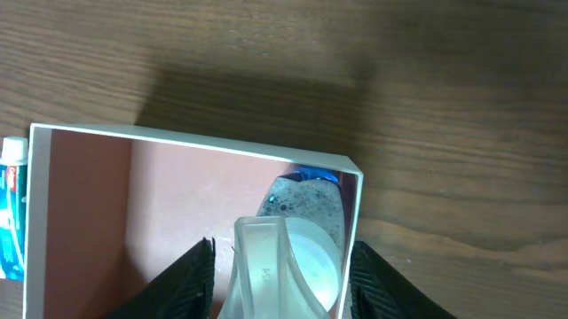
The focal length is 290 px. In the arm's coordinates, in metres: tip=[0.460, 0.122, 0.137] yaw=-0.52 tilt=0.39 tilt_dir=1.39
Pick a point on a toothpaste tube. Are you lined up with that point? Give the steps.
Toothpaste tube: pixel (14, 149)
Where the gripper would land: (306, 190)
Gap right in the picture ≈ -0.256 m
Gap up in the picture ≈ 0.032 m
Picture right, in the arm's axes = (cos(yaw), sin(yaw)) = (cos(-0.52), sin(-0.52)) = (0.868, -0.497)
Picture up, in the arm's axes = (-sin(yaw), cos(yaw)) = (0.497, 0.868)
Move = gap right * picture right + gap up * picture up = -0.256 * (0.868, -0.497) + 0.032 * (0.497, 0.868) = (-0.206, 0.155) m
Goal = tip + move = (0.460, 0.122) + (-0.206, 0.155) = (0.254, 0.277) m
Length of the move = sqrt((-0.206)^2 + 0.155^2) = 0.258 m
Lined up (within 0.02 m)? 0.258 >= 0.02, so no
